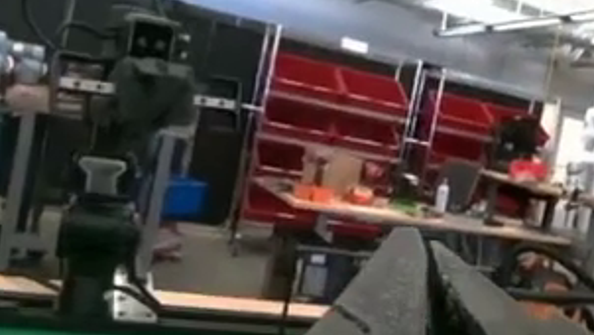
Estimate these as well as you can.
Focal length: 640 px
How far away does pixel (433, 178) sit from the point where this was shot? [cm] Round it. Around 386 cm
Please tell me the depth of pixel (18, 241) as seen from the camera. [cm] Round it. Around 281 cm
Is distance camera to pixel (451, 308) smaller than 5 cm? Nope
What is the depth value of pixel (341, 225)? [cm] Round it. Around 331 cm
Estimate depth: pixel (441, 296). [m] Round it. Around 0.09 m
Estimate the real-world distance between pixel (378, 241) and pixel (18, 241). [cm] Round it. Around 168 cm
